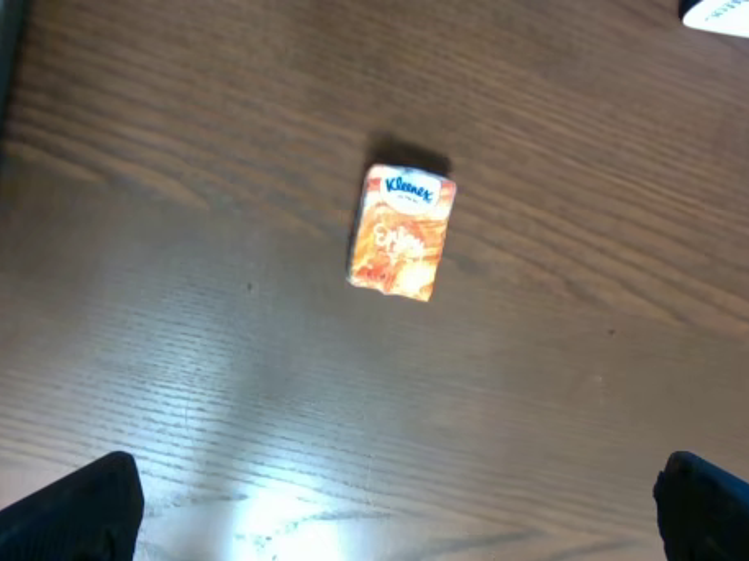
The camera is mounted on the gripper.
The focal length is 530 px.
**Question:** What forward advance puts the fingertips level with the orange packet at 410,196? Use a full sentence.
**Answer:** In the pointing direction, the distance still to close between the jaws and the orange packet at 410,196 is 23.4 cm.

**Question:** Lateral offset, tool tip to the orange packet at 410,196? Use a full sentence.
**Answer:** The lateral shift required before the jaws line up with the orange packet at 410,196 is 0.9 cm right.

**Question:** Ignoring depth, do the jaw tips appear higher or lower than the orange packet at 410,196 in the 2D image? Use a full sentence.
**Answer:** The jaw tips are lower in the 2D image.

